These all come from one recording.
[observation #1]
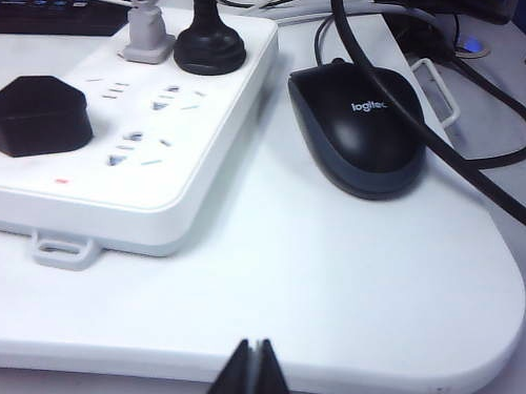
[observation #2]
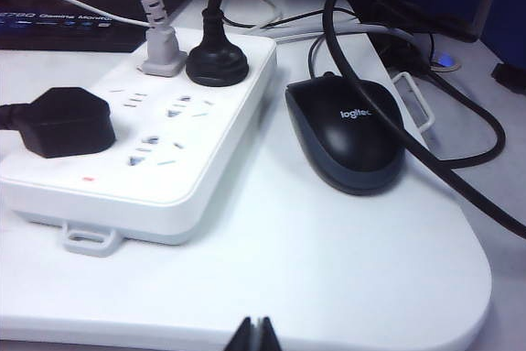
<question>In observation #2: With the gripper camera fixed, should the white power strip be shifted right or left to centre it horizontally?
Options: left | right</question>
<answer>right</answer>
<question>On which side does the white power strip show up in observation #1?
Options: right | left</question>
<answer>left</answer>
